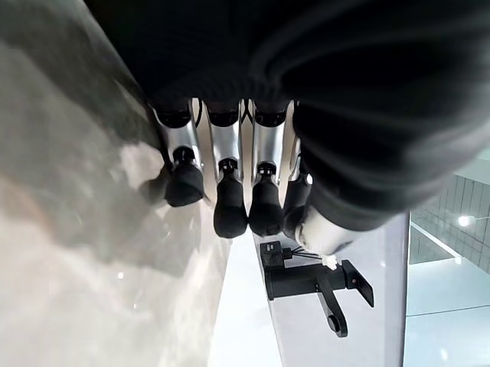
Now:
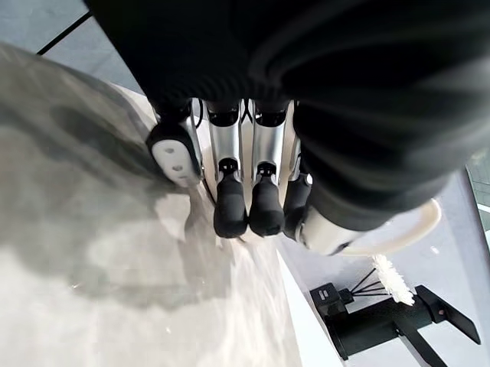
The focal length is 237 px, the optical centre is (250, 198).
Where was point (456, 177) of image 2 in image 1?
hidden
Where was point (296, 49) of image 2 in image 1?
on the gripper
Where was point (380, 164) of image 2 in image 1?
on the gripper
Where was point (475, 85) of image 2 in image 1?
on the gripper
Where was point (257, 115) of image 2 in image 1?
on the gripper
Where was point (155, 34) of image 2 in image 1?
on the gripper
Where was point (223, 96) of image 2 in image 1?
on the gripper
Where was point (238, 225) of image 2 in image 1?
on the gripper
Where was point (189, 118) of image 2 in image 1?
on the gripper
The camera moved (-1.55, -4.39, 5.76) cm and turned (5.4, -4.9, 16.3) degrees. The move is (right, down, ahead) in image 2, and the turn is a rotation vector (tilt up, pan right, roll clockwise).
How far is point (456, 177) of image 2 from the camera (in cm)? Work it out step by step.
In image 1: hidden, so can't triangulate
Depth by eye ≈ 39.9 cm
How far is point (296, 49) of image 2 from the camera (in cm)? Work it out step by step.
In image 1: it moves with the camera, so can't triangulate
Depth by eye ≈ 4.7 cm
